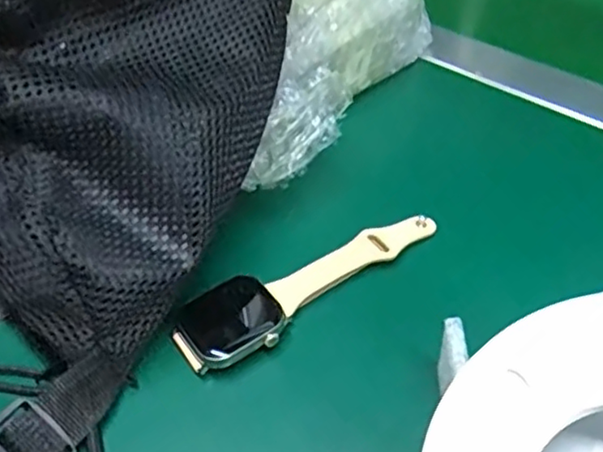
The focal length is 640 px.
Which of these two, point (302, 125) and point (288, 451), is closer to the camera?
point (288, 451)

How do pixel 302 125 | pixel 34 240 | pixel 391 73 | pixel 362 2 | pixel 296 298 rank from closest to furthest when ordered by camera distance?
pixel 34 240
pixel 296 298
pixel 302 125
pixel 362 2
pixel 391 73

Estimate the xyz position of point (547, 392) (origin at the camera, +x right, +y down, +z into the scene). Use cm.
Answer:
(4.9, 3.3, 12.6)

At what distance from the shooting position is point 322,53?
1.157 feet

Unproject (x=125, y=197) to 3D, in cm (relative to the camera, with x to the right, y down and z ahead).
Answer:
(-6.9, -1.1, 25.4)

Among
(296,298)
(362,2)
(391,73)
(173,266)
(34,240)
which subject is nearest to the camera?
(34,240)

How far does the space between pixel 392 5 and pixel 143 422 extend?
0.865 feet

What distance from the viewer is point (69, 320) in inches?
9.58

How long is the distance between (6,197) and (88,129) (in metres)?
0.04

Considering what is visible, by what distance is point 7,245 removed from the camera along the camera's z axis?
0.23 metres

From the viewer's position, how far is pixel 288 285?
0.29m

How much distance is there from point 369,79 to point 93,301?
22.5 centimetres

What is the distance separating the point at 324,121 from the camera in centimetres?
32.1

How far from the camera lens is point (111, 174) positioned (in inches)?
9.90

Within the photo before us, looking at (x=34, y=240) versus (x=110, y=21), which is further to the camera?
(x=110, y=21)

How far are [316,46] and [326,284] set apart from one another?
0.14 m

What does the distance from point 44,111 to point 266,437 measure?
0.16m

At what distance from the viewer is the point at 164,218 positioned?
258 mm

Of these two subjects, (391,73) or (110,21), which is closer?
(110,21)

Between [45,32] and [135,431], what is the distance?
165 millimetres

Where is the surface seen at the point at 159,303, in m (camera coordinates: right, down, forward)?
(-0.057, 0.031, 0.260)

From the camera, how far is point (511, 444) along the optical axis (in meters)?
0.13

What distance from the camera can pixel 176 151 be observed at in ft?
0.83
